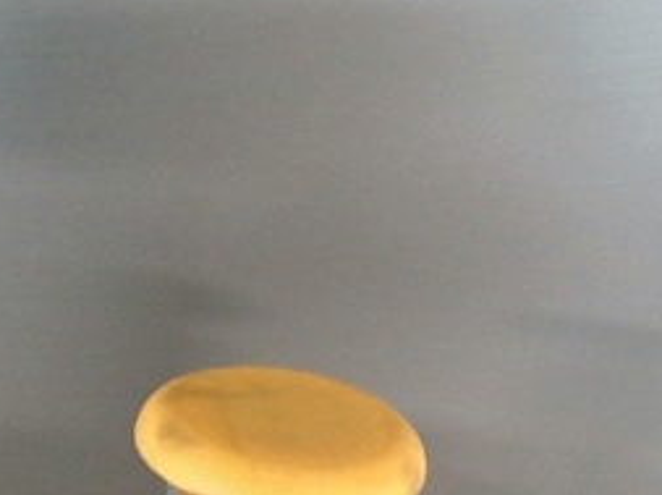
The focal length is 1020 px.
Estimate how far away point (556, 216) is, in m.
0.20
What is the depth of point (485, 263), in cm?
20.8
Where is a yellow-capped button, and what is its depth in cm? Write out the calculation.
Position in the image: (296, 457)
Edge pixels: (142, 457), (425, 457)
Span in the image = 425 - 142 = 283 px
Actual span ≈ 3.7 cm
Distance = focal length * actual span / span in the image = 1020 * 3.7 / 283 = 13.3 cm
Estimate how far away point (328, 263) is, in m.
0.21
